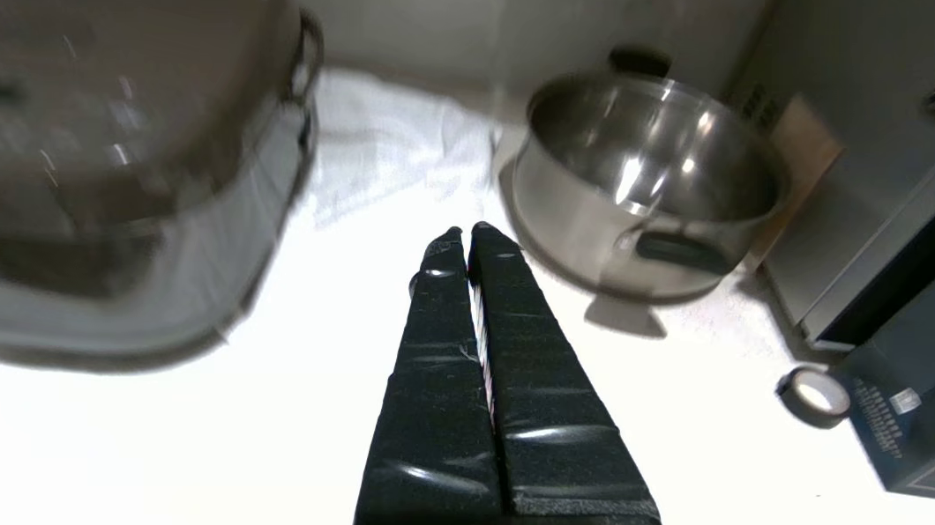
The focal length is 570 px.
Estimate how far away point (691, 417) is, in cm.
45.5
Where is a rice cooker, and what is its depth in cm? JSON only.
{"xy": [81, 171], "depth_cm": 28.0}
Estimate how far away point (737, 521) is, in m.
0.397
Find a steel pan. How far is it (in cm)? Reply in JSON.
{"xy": [647, 171], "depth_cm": 60.8}
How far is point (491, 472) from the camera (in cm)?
7.6
